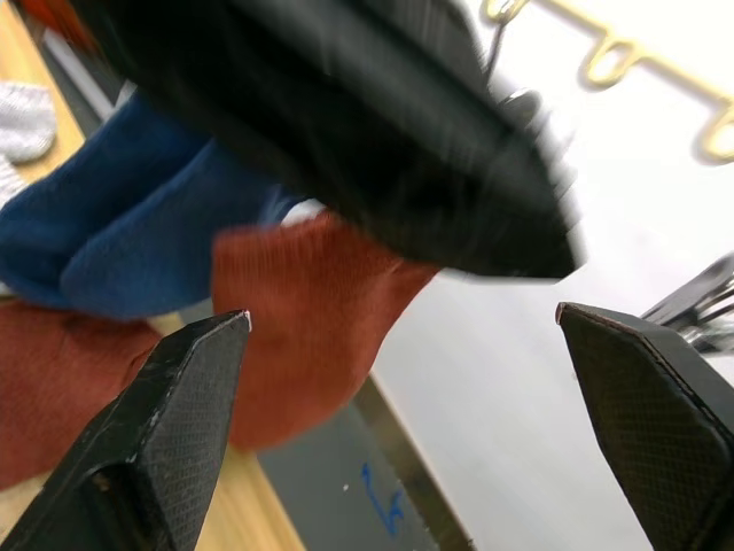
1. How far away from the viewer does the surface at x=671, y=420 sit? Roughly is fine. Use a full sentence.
The estimated depth of the surface at x=671, y=420 from the camera is 3 inches.
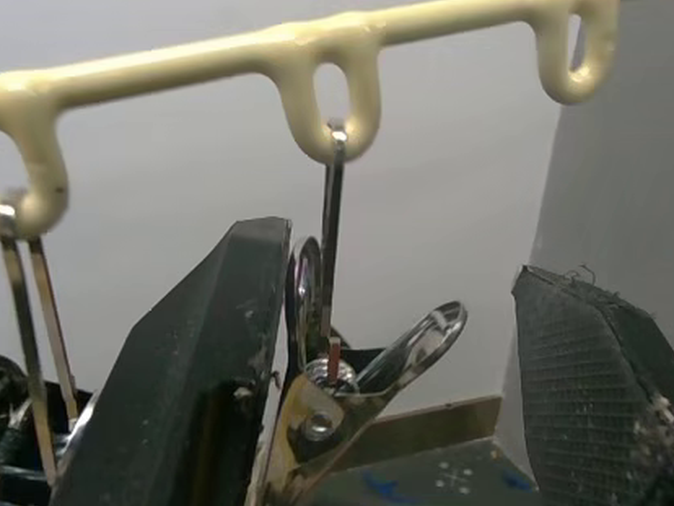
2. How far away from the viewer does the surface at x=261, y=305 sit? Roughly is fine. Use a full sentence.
The estimated depth of the surface at x=261, y=305 from the camera is 3 inches.
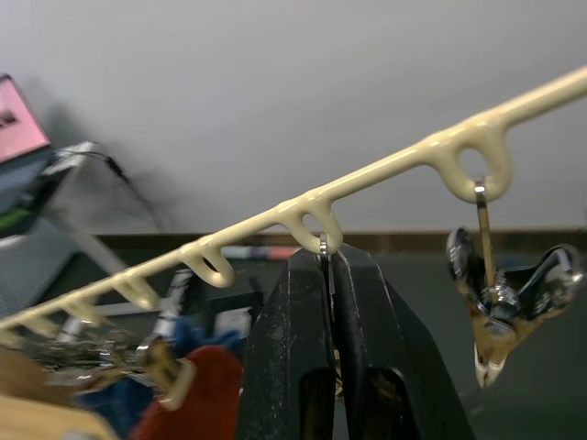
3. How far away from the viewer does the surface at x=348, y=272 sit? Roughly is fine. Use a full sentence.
The estimated depth of the surface at x=348, y=272 from the camera is 3 inches.
